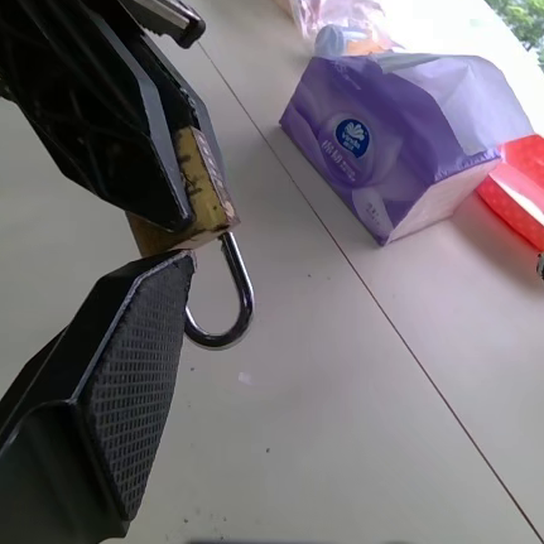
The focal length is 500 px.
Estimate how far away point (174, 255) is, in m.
0.089
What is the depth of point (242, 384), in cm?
23.6
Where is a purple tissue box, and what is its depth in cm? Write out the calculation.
Location: (371, 130)
Opposite edges: (334, 189), (423, 91)
Apparent size = √((423 − 334)² + (189 − 91)²) = 132 px
Physical size ≈ 8.8 cm
Depth = focal length × physical size ÷ apparent size = 500 × 8.8 ÷ 132 = 33.3 cm
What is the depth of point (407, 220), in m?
0.322
